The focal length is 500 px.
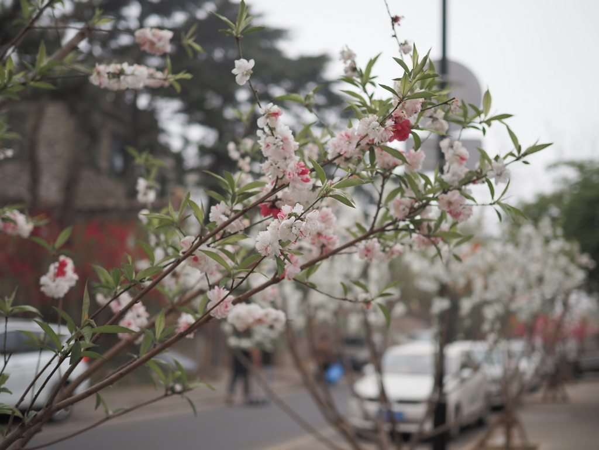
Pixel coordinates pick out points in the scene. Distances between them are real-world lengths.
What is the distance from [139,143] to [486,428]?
13.3 meters

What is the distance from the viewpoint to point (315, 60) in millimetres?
17094

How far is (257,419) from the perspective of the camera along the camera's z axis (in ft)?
36.5

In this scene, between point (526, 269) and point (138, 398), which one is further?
point (138, 398)

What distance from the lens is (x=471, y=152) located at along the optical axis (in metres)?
3.20

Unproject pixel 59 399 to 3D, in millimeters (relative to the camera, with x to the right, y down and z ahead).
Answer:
(-1009, 736, 2098)

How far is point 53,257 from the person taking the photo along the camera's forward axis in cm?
258

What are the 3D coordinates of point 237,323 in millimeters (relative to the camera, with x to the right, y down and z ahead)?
(-322, 514, 2596)

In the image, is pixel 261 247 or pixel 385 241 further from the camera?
pixel 385 241

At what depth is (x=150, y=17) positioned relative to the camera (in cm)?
1692

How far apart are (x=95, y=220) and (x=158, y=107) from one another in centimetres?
548

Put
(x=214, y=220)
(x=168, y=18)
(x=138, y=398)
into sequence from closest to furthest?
1. (x=214, y=220)
2. (x=138, y=398)
3. (x=168, y=18)

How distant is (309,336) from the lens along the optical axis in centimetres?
497

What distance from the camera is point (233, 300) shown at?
198cm

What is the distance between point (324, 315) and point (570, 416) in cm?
658

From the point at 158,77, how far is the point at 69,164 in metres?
13.9

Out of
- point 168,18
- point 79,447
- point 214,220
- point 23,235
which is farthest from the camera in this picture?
point 168,18

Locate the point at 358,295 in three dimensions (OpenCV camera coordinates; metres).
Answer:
(0.30, 0.35, 2.47)

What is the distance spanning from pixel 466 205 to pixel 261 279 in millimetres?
1284

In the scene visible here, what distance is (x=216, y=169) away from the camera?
55.3 ft

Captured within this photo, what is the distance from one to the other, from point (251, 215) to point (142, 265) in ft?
22.2

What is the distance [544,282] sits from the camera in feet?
29.7

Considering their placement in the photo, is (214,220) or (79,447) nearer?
(214,220)
